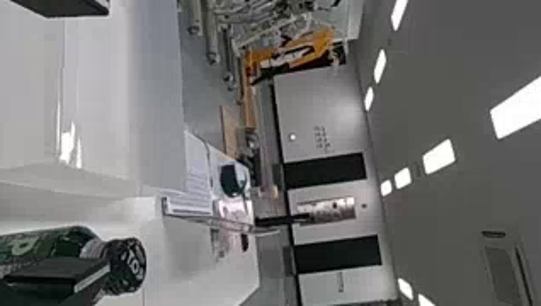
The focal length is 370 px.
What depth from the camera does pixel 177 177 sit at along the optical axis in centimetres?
53.0

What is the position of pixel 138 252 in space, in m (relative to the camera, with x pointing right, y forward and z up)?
(-0.097, 0.278, -0.073)

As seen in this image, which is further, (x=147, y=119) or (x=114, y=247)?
(x=147, y=119)

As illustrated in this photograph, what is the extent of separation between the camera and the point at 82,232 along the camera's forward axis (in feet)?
0.89

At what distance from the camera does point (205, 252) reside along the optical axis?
1.12 m

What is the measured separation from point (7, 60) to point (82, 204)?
0.20 m

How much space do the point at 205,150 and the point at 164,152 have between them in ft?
2.42

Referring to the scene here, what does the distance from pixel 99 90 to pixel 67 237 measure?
0.28 meters

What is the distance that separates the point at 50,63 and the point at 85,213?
0.728 ft

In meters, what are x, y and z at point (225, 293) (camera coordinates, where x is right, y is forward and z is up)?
(-0.147, 1.234, -0.458)

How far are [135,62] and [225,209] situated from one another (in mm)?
890

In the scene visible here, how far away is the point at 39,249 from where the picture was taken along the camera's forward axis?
0.833 ft

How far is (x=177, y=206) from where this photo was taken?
3.146 ft

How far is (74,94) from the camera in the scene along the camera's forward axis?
1.425ft

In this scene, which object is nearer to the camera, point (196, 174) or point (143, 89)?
point (143, 89)

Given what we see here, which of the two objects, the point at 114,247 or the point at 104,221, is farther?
the point at 104,221

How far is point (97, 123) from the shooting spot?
47.6cm

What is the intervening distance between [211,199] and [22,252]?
101.2cm

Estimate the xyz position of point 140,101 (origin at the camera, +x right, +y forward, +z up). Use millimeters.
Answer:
(-199, 567, 80)

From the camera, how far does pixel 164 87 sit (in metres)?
0.56

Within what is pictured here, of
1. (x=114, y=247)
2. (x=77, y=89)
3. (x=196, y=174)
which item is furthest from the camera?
(x=196, y=174)

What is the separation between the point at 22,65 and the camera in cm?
28.8

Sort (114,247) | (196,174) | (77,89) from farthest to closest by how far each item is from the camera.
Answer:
1. (196,174)
2. (77,89)
3. (114,247)
